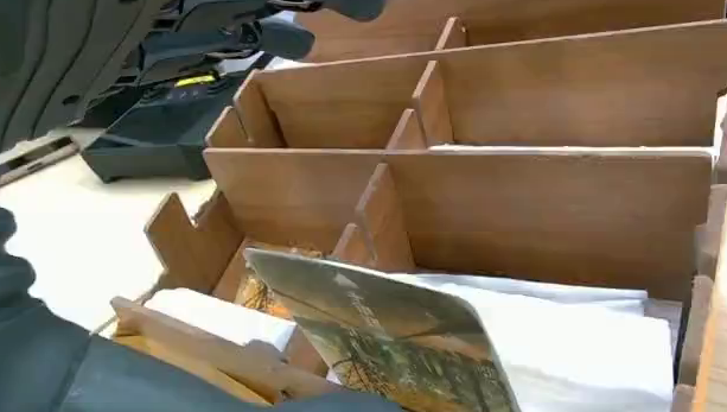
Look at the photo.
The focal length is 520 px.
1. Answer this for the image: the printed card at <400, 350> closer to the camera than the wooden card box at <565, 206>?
yes
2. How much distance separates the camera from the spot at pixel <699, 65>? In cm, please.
16 cm
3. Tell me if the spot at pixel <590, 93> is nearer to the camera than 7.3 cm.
no
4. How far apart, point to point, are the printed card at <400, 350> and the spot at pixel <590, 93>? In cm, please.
13 cm
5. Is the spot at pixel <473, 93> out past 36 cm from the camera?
no
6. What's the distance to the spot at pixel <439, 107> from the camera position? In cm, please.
21 cm
